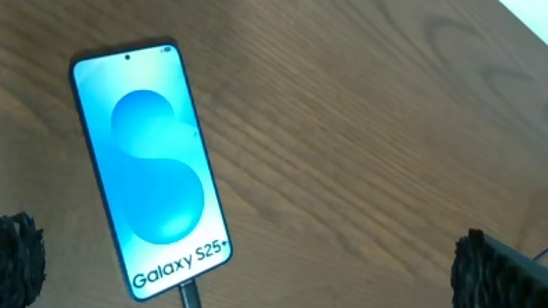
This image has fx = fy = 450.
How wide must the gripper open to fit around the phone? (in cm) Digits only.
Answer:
7.3
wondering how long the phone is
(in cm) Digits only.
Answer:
16.0
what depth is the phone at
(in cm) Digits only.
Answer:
29.2
